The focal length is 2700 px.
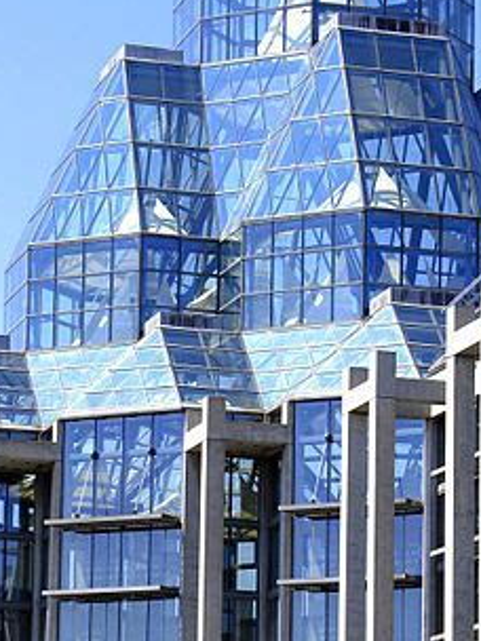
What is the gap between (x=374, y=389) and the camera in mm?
79388

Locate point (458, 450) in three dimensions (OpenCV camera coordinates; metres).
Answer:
(5.94, 3.53, 73.41)

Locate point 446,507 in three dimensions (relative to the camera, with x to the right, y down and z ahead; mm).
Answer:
(6059, 5499, 79498)

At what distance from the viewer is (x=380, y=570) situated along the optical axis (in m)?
78.4

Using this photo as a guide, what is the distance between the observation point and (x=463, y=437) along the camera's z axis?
7323 centimetres

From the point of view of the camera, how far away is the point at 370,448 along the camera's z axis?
261ft

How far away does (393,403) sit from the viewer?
261 ft

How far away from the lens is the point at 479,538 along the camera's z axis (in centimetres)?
7161

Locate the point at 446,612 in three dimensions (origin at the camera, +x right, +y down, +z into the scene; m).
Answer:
(5.80, 8.23, 76.01)

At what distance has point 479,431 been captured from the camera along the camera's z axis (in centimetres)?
7685

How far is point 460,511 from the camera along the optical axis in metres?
73.3

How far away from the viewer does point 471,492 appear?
241ft
